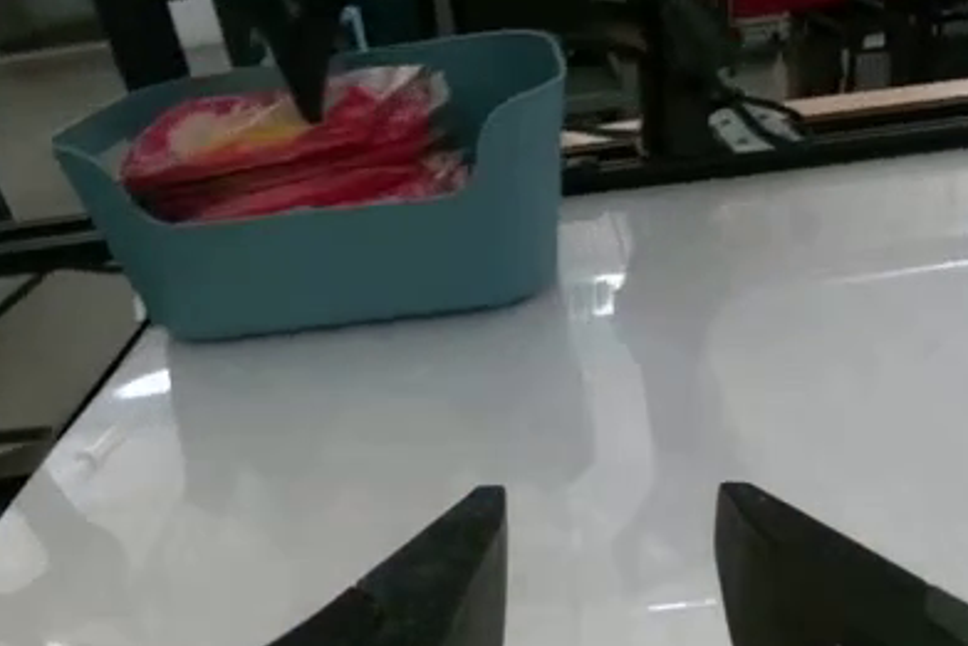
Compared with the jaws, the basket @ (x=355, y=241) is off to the left.
